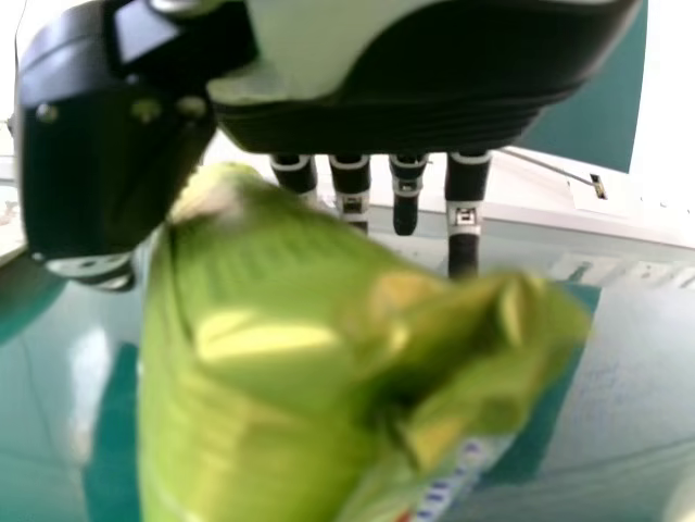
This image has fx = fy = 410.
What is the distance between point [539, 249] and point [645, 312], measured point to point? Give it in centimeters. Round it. 13 centimeters
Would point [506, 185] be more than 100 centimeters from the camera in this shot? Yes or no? no
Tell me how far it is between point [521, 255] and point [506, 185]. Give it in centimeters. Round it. 13 centimeters
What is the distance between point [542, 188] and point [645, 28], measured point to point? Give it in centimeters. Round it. 40 centimeters
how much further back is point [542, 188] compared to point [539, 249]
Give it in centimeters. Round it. 8 centimeters
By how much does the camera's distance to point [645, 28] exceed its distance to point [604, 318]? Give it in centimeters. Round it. 22 centimeters
